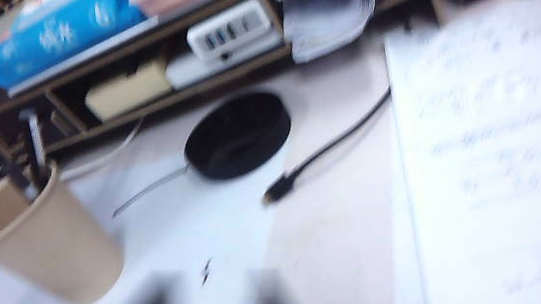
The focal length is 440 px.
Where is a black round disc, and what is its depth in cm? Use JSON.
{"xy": [237, 134], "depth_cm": 40.6}
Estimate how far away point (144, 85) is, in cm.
44.8
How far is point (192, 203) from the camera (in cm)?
36.1
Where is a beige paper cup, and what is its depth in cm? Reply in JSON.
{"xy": [41, 242], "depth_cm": 28.9}
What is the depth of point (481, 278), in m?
0.207
